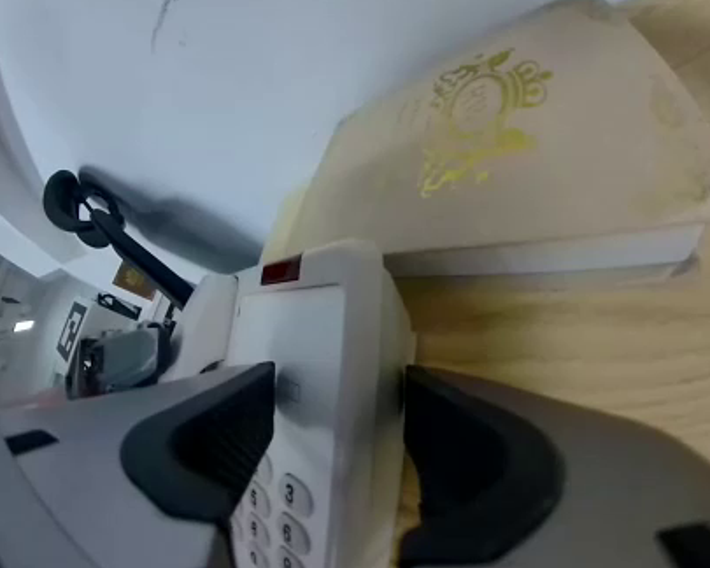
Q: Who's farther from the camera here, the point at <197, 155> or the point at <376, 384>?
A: the point at <197, 155>
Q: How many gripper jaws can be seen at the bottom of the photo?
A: Two gripper jaws can be seen.
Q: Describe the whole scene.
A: A gripper with black-padded jaws is held over a pale telephone with number buttons on a light wooden surface. Behind it, a beige book-like item with a gold decorative emblem rests against a plain pale wall. Part of a room with a dark picture frame shows in the background on the left.
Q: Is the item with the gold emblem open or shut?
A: It is shut.
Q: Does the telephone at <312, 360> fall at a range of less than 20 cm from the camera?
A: yes
